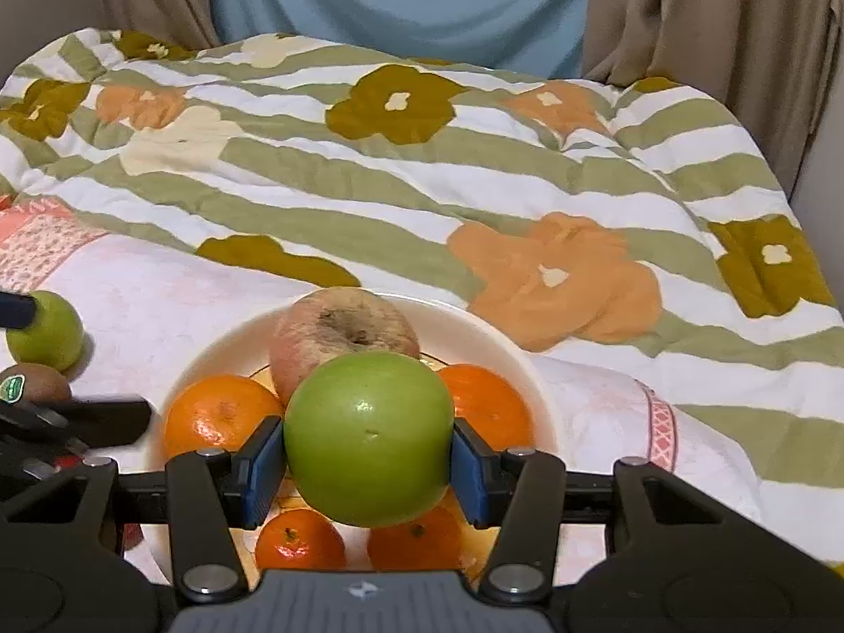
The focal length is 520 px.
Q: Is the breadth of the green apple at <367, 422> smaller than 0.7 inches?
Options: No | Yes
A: No
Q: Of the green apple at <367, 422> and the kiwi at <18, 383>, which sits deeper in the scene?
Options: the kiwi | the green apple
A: the kiwi
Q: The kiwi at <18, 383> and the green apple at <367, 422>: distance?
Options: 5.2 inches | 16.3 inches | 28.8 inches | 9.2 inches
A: 9.2 inches
